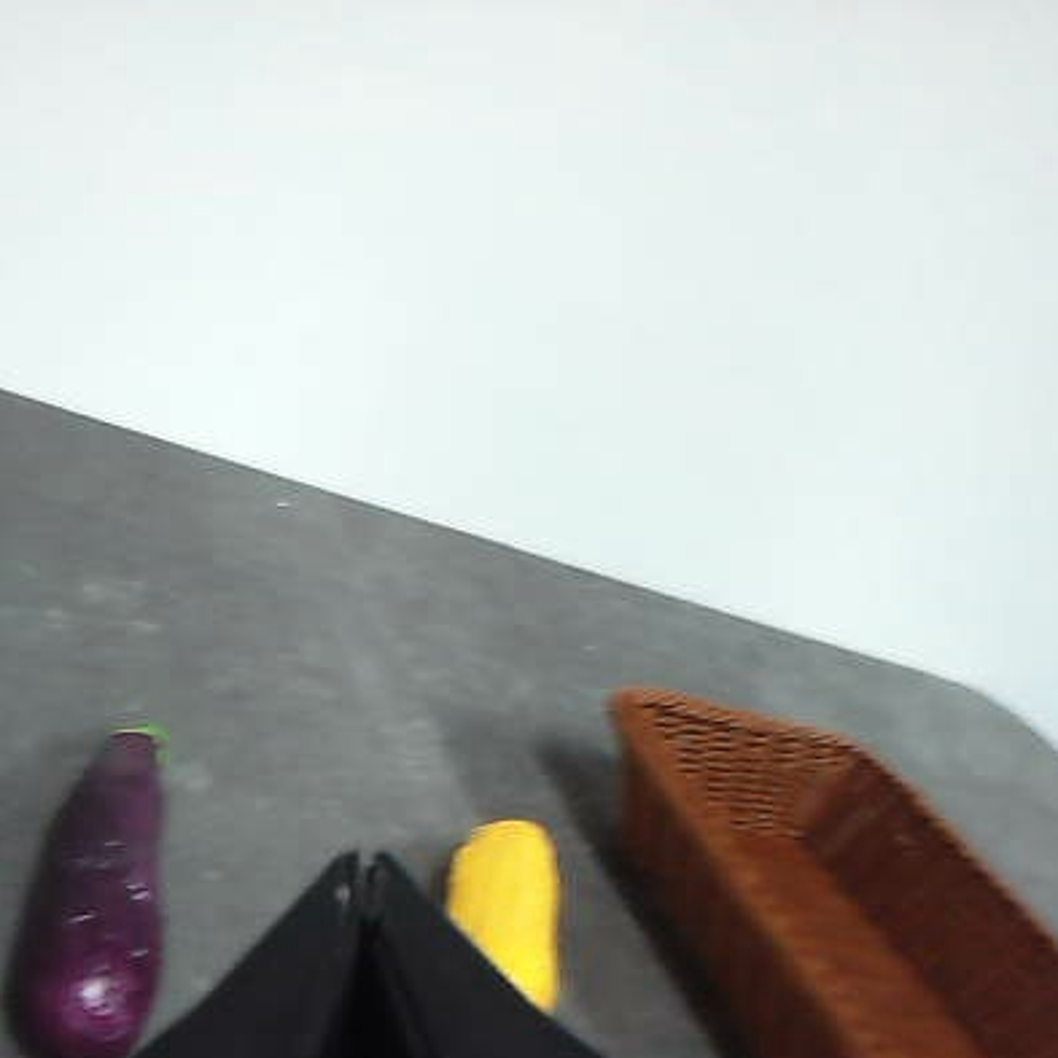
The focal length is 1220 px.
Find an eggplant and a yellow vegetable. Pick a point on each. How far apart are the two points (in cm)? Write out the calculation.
Eggplant: at (87, 957), depth: about 33.2 cm
Yellow vegetable: at (499, 900), depth: about 43.6 cm
Difference in the image plane: about 12.4 cm
Depth difference = 43.6 - 33.2 = 10.4 cm
Distance = sqrt(difference in the image plane^2 + depth difference^2) = sqrt(12.4^2 + 10.4^2) = 16.2 cm
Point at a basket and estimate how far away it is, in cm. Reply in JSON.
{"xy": [889, 983], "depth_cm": 57.9}
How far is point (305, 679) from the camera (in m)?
0.590
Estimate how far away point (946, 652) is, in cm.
106.2
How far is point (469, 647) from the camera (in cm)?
70.9
